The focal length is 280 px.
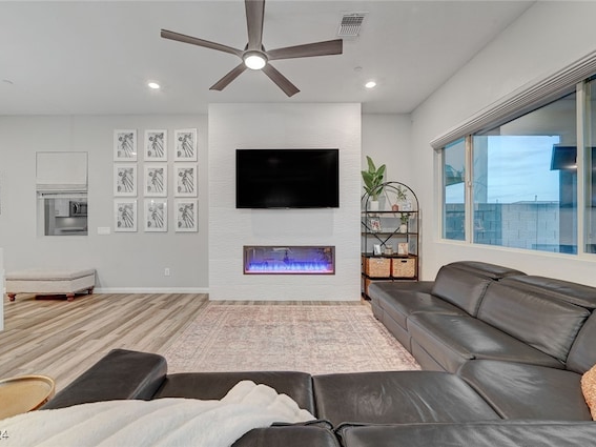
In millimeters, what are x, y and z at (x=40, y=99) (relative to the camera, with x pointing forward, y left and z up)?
(3952, 3859, 1855)

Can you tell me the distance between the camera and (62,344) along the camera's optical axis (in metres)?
2.61

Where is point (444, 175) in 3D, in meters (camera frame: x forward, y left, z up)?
(4.13, -2.11, 0.70)

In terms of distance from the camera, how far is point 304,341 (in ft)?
9.04

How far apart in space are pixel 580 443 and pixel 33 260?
6.52m

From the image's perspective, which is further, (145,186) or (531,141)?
(145,186)

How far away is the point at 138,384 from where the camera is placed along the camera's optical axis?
3.50ft

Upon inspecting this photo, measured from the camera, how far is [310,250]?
447 centimetres

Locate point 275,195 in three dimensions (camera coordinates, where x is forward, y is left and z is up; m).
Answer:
(4.20, 0.35, 0.43)

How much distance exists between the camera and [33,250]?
457 centimetres

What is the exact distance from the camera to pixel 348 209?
4.31m

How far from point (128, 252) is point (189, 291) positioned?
1260 mm

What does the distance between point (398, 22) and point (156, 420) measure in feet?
10.7

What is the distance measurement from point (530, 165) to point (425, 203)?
5.77 ft

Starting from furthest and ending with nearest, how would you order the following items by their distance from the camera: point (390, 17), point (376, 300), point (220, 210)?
point (220, 210)
point (376, 300)
point (390, 17)

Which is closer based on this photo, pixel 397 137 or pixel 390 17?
pixel 390 17

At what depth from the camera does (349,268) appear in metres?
4.29

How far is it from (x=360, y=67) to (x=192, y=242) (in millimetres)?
3628

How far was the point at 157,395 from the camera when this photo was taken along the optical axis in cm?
113

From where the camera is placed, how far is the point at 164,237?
15.3ft

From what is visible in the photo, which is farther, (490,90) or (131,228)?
(131,228)

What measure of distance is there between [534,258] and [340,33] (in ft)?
8.81

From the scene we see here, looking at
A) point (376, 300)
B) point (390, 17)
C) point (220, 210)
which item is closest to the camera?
point (390, 17)
